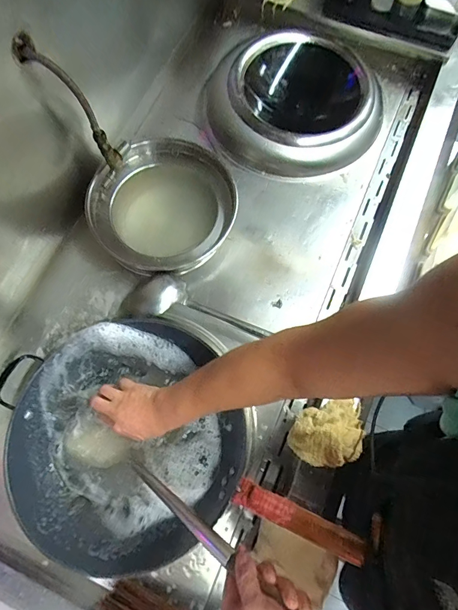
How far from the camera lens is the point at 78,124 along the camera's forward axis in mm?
812

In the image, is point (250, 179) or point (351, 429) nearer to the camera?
point (351, 429)

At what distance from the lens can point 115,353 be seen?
0.705 metres

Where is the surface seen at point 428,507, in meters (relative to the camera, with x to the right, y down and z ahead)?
(0.312, 0.317, 0.600)

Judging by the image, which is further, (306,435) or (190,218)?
(190,218)

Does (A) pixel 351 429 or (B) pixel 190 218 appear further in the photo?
(B) pixel 190 218

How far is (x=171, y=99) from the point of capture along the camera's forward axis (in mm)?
982

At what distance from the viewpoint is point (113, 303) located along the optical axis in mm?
813

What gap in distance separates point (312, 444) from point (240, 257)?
1.350ft

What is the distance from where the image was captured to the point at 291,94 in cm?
93.5

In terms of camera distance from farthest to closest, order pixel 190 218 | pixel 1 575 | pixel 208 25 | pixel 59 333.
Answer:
1. pixel 208 25
2. pixel 190 218
3. pixel 59 333
4. pixel 1 575

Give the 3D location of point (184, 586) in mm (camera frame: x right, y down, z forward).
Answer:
(-78, 491, 668)

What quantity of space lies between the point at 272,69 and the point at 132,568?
1030 millimetres

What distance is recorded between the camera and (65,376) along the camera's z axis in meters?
0.679

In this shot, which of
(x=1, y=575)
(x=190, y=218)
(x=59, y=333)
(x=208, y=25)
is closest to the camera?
(x=1, y=575)

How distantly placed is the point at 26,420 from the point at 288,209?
2.196 ft

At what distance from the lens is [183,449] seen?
653 mm

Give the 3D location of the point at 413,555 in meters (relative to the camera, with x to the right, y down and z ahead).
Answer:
(0.284, 0.385, 0.589)

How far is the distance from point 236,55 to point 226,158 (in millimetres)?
220

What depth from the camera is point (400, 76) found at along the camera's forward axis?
941mm

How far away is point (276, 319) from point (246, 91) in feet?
1.679

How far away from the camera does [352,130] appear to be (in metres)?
0.914

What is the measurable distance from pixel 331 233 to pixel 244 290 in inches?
9.40
